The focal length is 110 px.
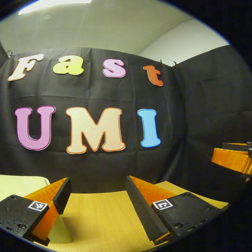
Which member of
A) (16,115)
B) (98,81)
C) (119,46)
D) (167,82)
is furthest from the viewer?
(119,46)

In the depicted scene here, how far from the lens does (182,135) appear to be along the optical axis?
0.810 meters

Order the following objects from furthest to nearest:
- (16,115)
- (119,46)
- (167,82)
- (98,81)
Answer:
(119,46) → (167,82) → (98,81) → (16,115)

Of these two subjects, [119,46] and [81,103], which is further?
[119,46]

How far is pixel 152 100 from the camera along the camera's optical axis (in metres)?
0.799

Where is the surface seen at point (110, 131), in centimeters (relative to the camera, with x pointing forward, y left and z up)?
(64.4, 8.8, -3.6)

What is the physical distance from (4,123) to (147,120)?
0.955 m

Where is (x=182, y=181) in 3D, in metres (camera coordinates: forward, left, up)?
(0.648, -0.441, -0.434)

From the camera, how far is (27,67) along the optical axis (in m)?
0.473

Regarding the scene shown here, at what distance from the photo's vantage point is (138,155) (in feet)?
2.248

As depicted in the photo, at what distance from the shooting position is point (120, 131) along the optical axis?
66.8 cm

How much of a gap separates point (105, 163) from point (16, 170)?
597 millimetres

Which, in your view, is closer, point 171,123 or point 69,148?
point 69,148

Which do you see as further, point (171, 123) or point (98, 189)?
point (171, 123)

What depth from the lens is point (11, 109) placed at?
0.416 meters

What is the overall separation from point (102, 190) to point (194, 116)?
896 millimetres

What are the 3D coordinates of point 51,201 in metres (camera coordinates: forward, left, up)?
(0.063, 0.062, -0.080)

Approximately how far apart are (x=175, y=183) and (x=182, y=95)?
2.648 feet

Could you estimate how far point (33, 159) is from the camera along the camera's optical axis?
17.83 inches

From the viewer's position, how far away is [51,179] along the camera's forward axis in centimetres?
48.0

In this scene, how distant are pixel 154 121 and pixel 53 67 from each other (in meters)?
0.844

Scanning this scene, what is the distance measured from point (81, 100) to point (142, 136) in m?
0.454

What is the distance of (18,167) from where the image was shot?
0.400 m
